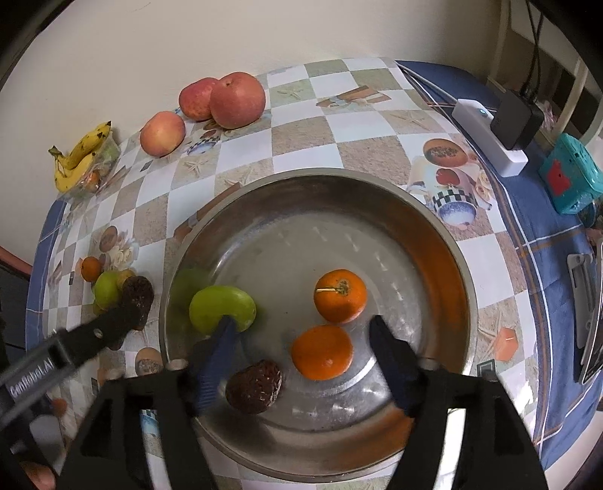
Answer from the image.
**Camera distance of the spot at (x=328, y=69)? Reply in plain English.**
The distance between the camera and the spot at (x=328, y=69) comes out to 11.2 inches.

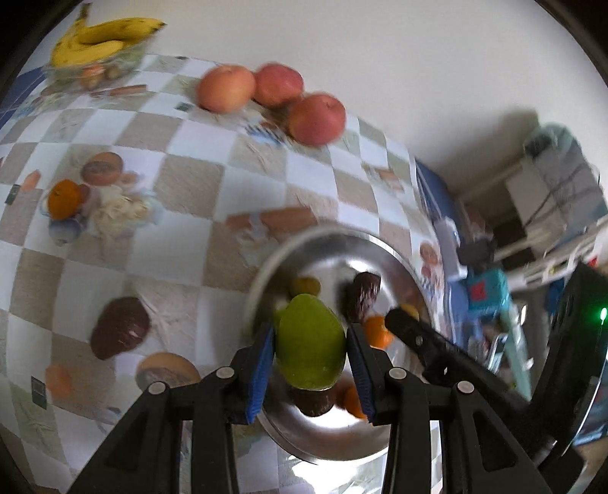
**Camera distance of the spot at (x=217, y=386)? Reply in plain English.**
The distance between the camera and the spot at (x=217, y=386) comes out to 2.6 inches.

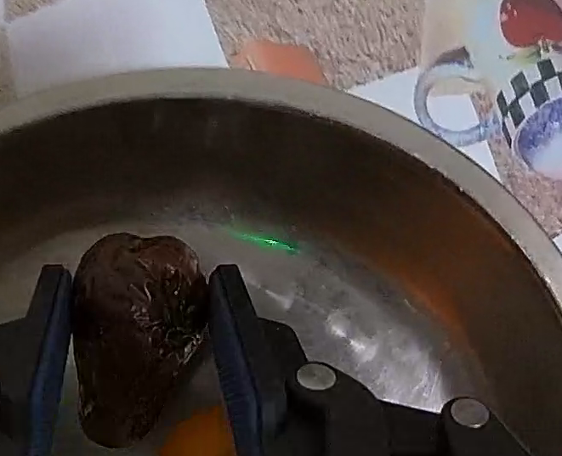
**Camera distance of the spot at (x=101, y=387)? Reply in plain English.**
The distance between the camera and the spot at (x=101, y=387) comes out to 4.7 inches.

